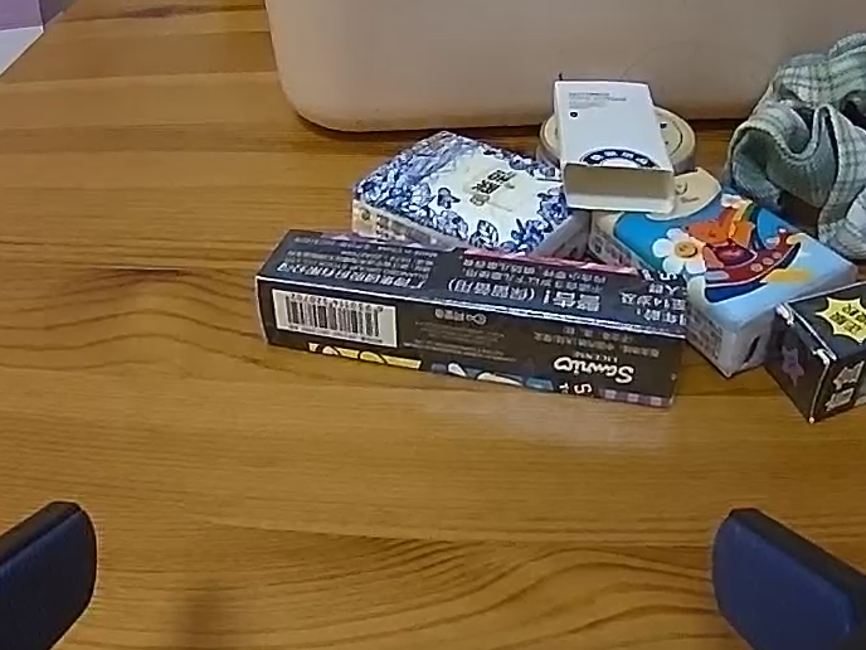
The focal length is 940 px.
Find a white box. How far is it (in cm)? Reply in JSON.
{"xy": [614, 141], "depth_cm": 26.4}
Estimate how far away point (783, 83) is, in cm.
29.8
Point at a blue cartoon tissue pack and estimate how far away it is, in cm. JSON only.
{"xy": [734, 267], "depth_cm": 24.1}
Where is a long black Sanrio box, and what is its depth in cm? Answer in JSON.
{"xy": [470, 324], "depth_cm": 23.5}
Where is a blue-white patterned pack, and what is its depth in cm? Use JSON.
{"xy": [470, 198], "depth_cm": 27.1}
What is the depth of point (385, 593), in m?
0.191
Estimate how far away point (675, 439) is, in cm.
22.2
